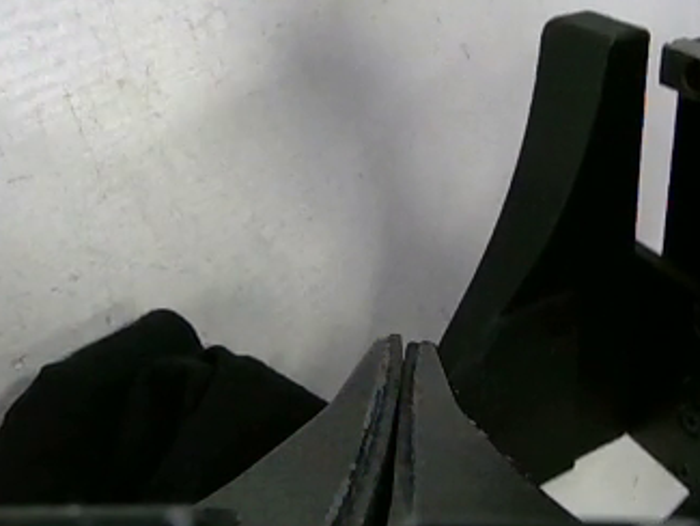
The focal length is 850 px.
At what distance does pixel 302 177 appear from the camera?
0.657 ft

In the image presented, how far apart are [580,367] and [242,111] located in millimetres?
93

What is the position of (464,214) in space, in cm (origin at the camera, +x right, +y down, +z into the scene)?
(3.5, -1.4, 25.2)

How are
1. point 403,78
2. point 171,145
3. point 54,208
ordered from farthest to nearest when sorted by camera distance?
1. point 403,78
2. point 171,145
3. point 54,208

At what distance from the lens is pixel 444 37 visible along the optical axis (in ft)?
0.880

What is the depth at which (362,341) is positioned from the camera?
0.667 feet

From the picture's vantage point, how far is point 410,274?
22.4cm

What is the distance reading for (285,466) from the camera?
0.294 ft

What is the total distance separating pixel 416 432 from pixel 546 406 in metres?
0.089

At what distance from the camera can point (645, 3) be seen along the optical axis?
453 mm

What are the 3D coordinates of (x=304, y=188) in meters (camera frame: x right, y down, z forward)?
(-0.010, -0.017, 0.200)

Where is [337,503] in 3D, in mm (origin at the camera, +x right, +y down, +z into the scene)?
(-1, 22, 79)

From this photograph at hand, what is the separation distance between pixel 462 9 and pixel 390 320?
12.3cm

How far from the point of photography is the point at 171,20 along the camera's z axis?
0.180 meters

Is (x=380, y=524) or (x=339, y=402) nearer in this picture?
(x=380, y=524)

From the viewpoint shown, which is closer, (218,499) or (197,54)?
(218,499)

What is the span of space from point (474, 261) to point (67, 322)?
13.5cm

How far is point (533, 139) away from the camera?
0.169 meters

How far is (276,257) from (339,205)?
0.028 meters

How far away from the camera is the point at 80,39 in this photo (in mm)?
161

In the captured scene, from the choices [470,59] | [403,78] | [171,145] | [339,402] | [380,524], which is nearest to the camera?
[380,524]

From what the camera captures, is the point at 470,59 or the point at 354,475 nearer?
the point at 354,475
